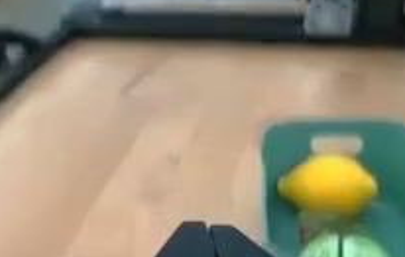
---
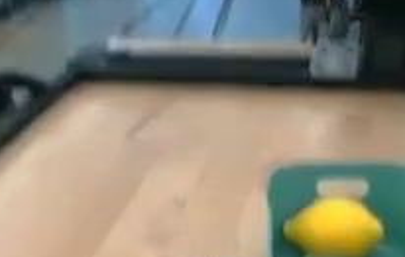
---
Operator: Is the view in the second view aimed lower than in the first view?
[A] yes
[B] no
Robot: [B] no
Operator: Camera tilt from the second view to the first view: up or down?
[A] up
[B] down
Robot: [B] down
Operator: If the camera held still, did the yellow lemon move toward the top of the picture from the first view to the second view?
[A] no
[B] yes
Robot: [A] no
